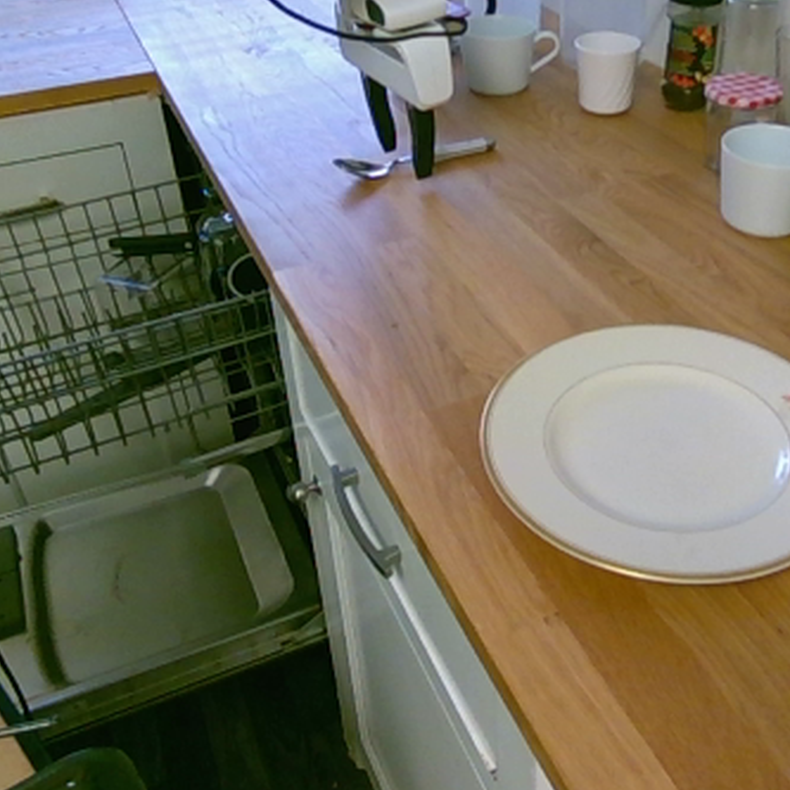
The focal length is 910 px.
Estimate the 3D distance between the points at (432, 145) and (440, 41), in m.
0.128
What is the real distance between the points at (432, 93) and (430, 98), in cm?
0.5
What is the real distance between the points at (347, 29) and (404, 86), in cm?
13.6
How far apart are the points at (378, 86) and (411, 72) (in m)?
0.148
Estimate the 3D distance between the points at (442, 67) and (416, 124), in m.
0.080
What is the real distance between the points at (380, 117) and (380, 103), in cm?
1.6
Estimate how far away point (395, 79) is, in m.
0.913
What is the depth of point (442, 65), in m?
0.871
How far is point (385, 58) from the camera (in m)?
0.915
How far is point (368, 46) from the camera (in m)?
0.944
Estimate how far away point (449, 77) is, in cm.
88.0
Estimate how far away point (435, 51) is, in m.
0.863
